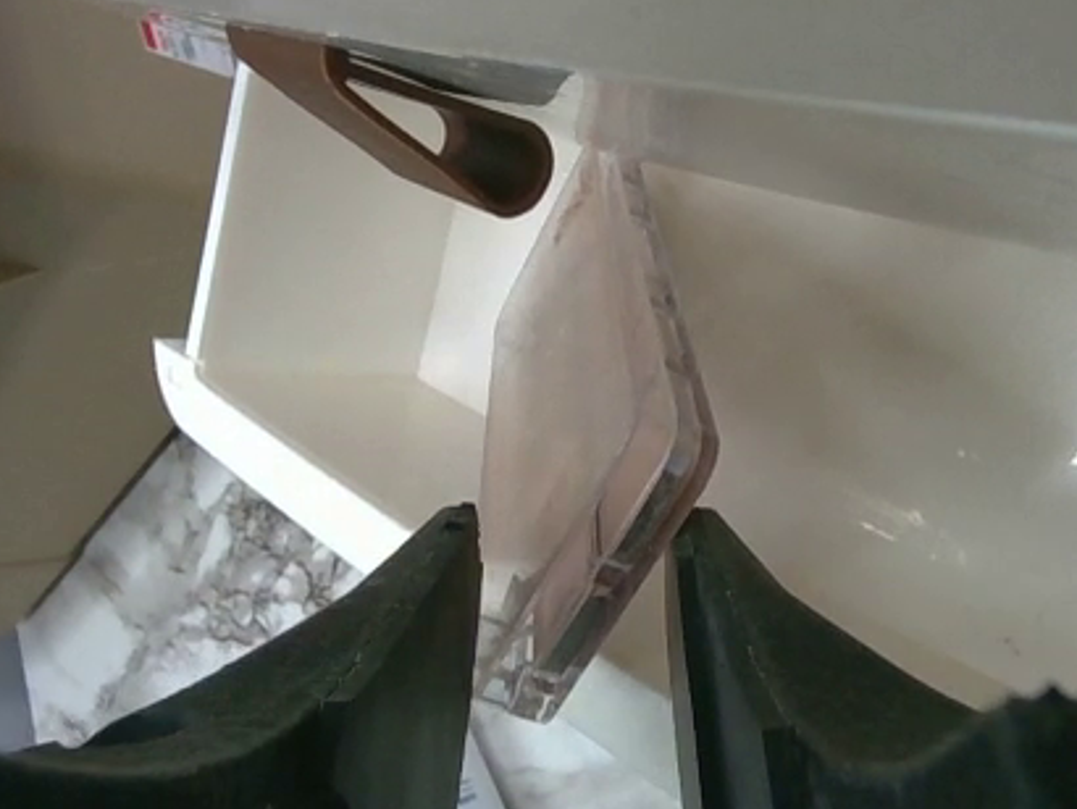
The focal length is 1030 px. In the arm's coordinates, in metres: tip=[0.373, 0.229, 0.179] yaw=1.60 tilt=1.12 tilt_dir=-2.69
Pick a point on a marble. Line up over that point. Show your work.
Marble: pixel (193, 571)
Where the gripper would land: (821, 522)
Error right in the image ≈ -0.406 m
Error up in the image ≈ -0.030 m
Image right, in the arm's axes = (cos(yaw), sin(yaw)) = (cos(1.60), sin(1.60)) = (-0.029, 1.000)
Image up, in the arm's axes = (-sin(yaw), cos(yaw)) = (-1.000, -0.029)
Move = error right × image right + error up × image up = -0.406 × (-0.029, 1.000) + (-0.030) × (-1.000, -0.029) = (0.042, -0.405) m
Goal = tip + move = (0.373, 0.229) + (0.042, -0.405) = (0.415, -0.176) m
Distance to move = √(0.042² + (-0.405)²) = 0.407 m
Lined up before the move (within 0.02 m)? 0.407 ≥ 0.02, so no
